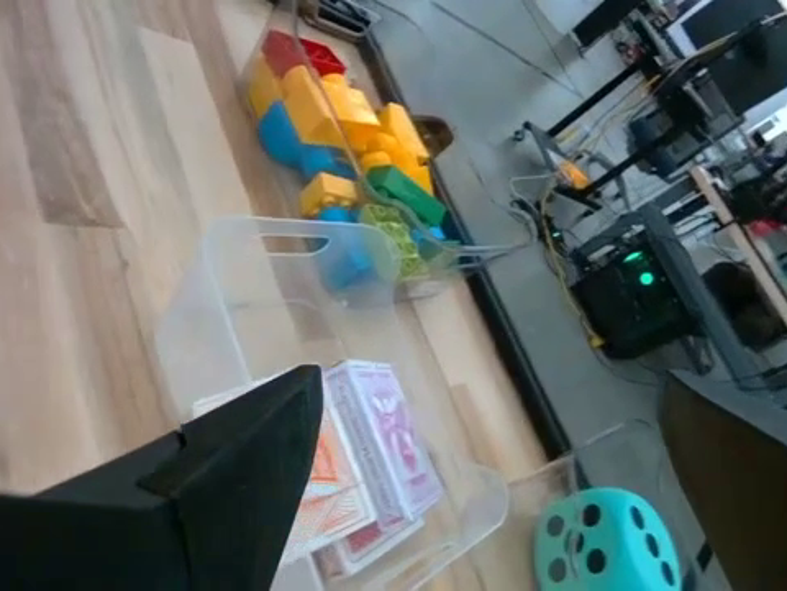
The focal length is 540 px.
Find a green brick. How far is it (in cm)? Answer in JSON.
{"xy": [386, 178], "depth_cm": 41.0}
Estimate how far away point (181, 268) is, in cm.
32.7
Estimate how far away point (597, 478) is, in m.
0.469
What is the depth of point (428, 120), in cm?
60.4
